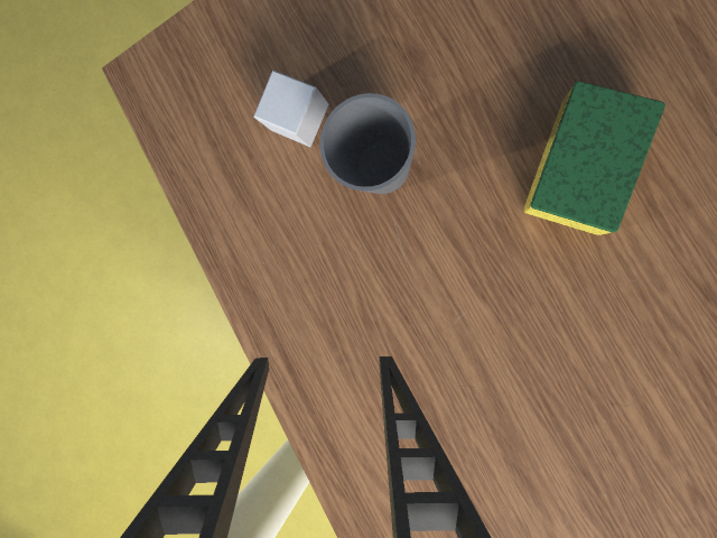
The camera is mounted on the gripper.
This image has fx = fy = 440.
Question: Need the camera-distance difference: the point at [54, 53] minus the cup near [369, 144].
a. 1045mm
b. 1793mm
Answer: a

Question: Give an estimate of the distance between the block near [291, 108] and the sponge near [594, 158].
a. 244mm
b. 465mm
c. 1682mm
d. 884mm
Answer: a

Question: What is the distance between the camera and the sponge near [594, 158]?
a. 333mm
b. 218mm
Answer: a

Question: Say the depth of the point at [71, 213].
a. 2402mm
b. 1438mm
c. 860mm
d. 515mm
Answer: b

